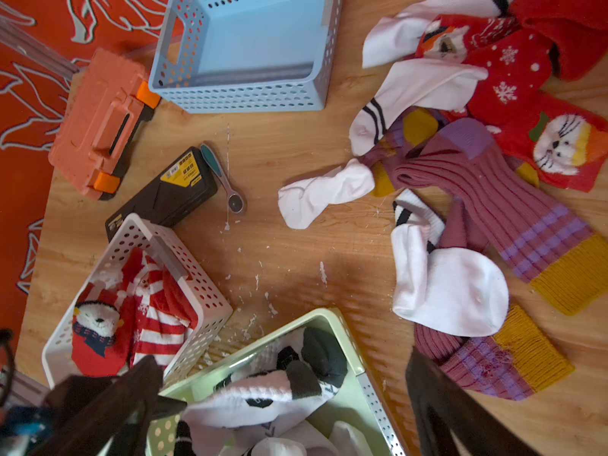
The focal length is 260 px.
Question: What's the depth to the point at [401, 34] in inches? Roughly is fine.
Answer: 12 inches

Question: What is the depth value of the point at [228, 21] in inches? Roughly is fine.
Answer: 18 inches

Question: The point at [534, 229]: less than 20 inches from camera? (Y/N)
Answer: Y

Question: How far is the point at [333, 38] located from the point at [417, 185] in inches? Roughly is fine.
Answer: 9 inches

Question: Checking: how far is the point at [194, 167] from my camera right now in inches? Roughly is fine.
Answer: 17 inches

